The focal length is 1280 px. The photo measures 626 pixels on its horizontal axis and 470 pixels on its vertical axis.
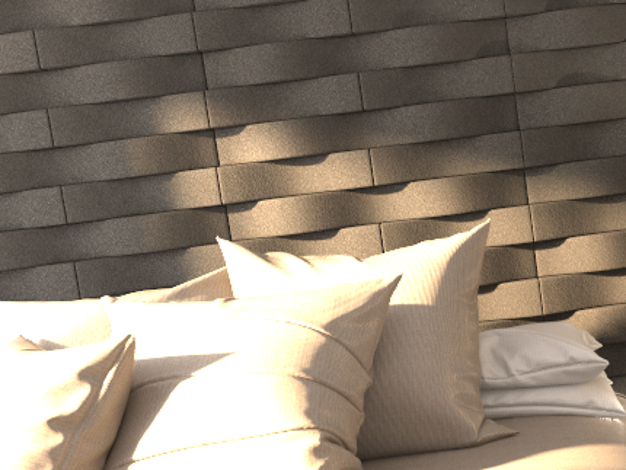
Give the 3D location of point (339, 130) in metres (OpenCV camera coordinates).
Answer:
(0.07, -0.28, 3.47)

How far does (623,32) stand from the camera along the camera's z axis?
3.35m

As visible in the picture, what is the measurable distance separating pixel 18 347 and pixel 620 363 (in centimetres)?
156

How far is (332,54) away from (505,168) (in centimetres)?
54

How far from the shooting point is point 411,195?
3.45m

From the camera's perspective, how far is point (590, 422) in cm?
287

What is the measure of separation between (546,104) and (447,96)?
26cm

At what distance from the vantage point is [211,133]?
11.6 ft

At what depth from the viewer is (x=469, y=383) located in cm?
279

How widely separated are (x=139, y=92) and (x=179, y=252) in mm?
425

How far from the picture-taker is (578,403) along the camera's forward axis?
2.94 meters

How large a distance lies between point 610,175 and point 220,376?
135cm

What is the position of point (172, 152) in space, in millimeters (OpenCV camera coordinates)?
(-355, -213, 3511)

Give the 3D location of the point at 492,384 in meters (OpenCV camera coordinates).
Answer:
(0.41, 0.35, 2.98)

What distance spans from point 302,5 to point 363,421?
51.6 inches

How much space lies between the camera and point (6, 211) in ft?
11.8

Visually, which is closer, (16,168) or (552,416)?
(552,416)

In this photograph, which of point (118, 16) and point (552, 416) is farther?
point (118, 16)

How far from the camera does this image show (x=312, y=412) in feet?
8.07

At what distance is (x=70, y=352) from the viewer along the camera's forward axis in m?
2.52

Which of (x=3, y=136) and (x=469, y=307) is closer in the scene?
(x=469, y=307)
